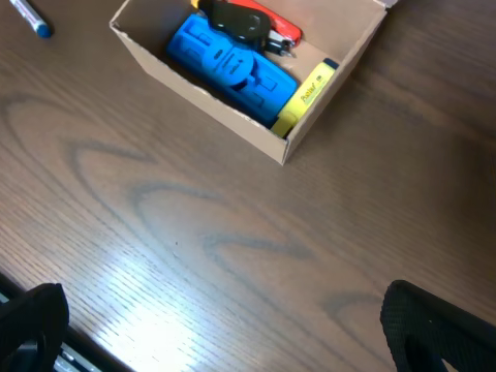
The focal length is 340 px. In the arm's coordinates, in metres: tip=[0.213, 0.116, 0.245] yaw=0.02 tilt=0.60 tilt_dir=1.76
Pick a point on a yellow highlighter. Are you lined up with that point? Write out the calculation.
Yellow highlighter: at (289, 113)
Spot straight below the gripper: (251, 258)
Error right in the picture ≈ 0.041 m
Error up in the picture ≈ 0.148 m
Picture right, in the arm's axes = (cos(yaw), sin(yaw)) = (cos(0.02), sin(0.02)) = (1.000, 0.020)
Picture up, in the arm's axes = (-sin(yaw), cos(yaw)) = (-0.020, 1.000)
Move = error right × picture right + error up × picture up = 0.041 × (1.000, 0.020) + 0.148 × (-0.020, 1.000) = (0.038, 0.149) m
Goal = tip + move = (0.213, 0.116) + (0.038, 0.149) = (0.251, 0.265) m
Distance to move = √(0.038² + 0.149²) = 0.154 m
Lined up (within 0.02 m)? 0.154 ≥ 0.02, so no
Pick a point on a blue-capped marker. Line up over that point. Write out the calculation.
Blue-capped marker: at (34, 21)
Spot straight below the gripper: (251, 258)
Error right in the picture ≈ -0.257 m
Error up in the picture ≈ 0.276 m
Picture right, in the arm's axes = (cos(yaw), sin(yaw)) = (cos(0.02), sin(0.02)) = (1.000, 0.020)
Picture up, in the arm's axes = (-sin(yaw), cos(yaw)) = (-0.020, 1.000)
Move = error right × picture right + error up × picture up = -0.257 × (1.000, 0.020) + 0.276 × (-0.020, 1.000) = (-0.263, 0.271) m
Goal = tip + move = (0.213, 0.116) + (-0.263, 0.271) = (-0.050, 0.387) m
Distance to move = √((-0.263)² + 0.271²) = 0.378 m
Lined up already (within 0.02 m)? 0.378 ≥ 0.02, so no
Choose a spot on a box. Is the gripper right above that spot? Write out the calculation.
Box: at (338, 22)
Spot straight below the gripper: (251, 258)
Error right in the picture ≈ 0.085 m
Error up in the picture ≈ 0.222 m
Picture right, in the arm's axes = (cos(yaw), sin(yaw)) = (cos(0.02), sin(0.02)) = (1.000, 0.020)
Picture up, in the arm's axes = (-sin(yaw), cos(yaw)) = (-0.020, 1.000)
Move = error right × picture right + error up × picture up = 0.085 × (1.000, 0.020) + 0.222 × (-0.020, 1.000) = (0.081, 0.224) m
Goal = tip + move = (0.213, 0.116) + (0.081, 0.224) = (0.294, 0.340) m
Distance to move = √(0.081² + 0.224²) = 0.238 m
Lined up (within 0.02 m)? 0.238 ≥ 0.02, so no
